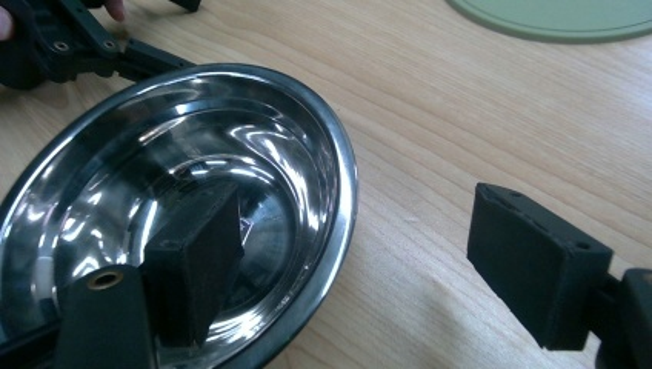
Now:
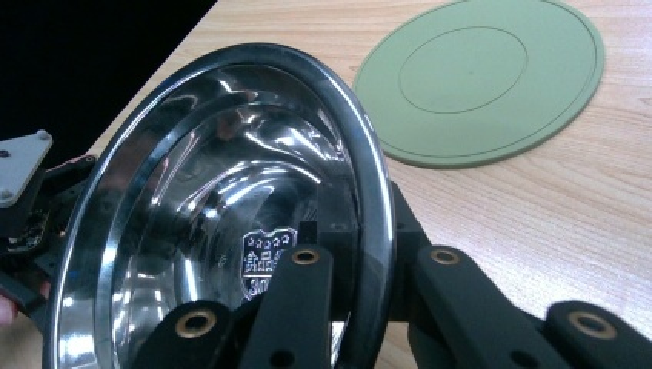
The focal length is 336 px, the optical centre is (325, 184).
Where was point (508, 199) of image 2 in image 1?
[599, 74]
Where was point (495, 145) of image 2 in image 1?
[594, 28]
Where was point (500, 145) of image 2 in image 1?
[599, 29]
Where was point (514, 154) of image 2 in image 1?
[611, 39]
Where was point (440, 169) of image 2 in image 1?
[529, 41]
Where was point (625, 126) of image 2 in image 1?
out of view
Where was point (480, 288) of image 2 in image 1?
on the gripper
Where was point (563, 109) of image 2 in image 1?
out of view
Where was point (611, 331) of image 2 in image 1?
on the gripper
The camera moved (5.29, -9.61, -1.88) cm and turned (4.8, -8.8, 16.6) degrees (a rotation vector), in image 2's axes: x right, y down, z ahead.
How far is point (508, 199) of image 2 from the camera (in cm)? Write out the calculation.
In image 1: (599, 74)
Lens distortion: small
With the camera's turn undone = (599, 74) rotated by (-4.8, 8.8, -16.6) degrees = (638, 2)
Disparity in y = 2 - 199 = -197 px
Pixels from centre = 2 - 184 = -182 px
Depth = (focal length * move down - pixels from centre * move ahead) / disparity = (336 * (-9.61) - (-182) * (-1.88)) / (-197) = (-3228.96 - 342.16) / (-197) = -3571.12 / (-197) = 18.1 cm
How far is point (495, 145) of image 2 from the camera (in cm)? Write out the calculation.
In image 1: (594, 28)
Lens distortion: small
With the camera's turn undone = (594, 28) rotated by (-4.8, 8.8, -16.6) degrees = (613, -40)
Disparity in y = -40 - 145 = -185 px
Pixels from centre = -40 - 184 = -224 px
Depth = (focal length * move down - pixels from centre * move ahead) / disparity = (336 * (-9.61) - (-224) * (-1.88)) / (-185) = (-3228.96 - 421.12) / (-185) = -3650.08 / (-185) = 19.7 cm
